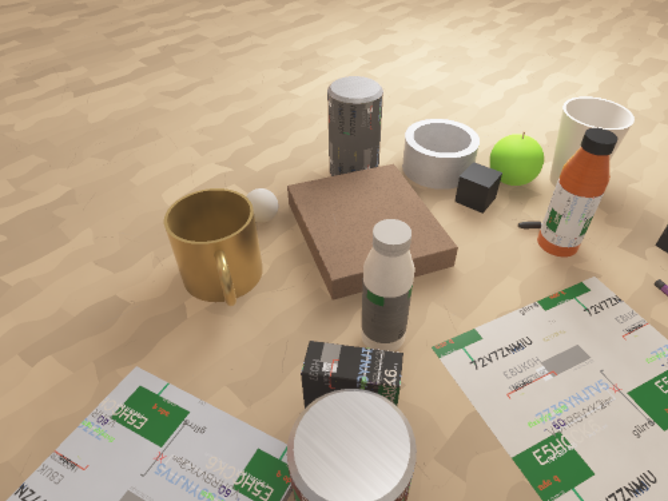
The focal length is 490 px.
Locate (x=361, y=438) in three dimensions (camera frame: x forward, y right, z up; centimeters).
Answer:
(28.2, 1.7, -10.8)

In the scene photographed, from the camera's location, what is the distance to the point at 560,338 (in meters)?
0.460

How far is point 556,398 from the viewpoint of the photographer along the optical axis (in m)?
0.415

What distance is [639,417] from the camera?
401 millimetres

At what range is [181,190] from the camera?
0.638 meters

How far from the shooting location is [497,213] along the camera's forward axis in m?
0.597

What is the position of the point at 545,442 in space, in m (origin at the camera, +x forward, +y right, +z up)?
(0.388, 0.171, -0.155)

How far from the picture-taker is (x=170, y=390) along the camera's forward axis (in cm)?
41.7

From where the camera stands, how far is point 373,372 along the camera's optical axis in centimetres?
34.6

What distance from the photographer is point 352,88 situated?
0.574 meters

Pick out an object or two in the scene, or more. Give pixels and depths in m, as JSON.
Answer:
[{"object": "block", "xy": [477, 187], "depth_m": 0.580}, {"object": "bottle", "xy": [388, 286], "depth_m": 0.391}]
